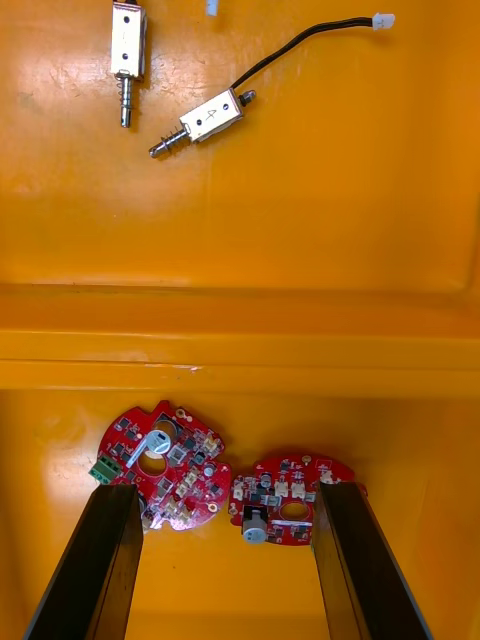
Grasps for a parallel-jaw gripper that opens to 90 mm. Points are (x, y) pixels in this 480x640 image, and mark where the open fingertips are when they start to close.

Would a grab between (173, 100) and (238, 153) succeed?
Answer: Yes

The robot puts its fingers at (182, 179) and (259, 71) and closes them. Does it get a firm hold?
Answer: No

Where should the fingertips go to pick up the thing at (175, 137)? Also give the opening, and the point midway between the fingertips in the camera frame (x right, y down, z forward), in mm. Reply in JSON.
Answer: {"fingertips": [[178, 96], [211, 161]], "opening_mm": 36, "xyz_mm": [-18, -95, 206]}

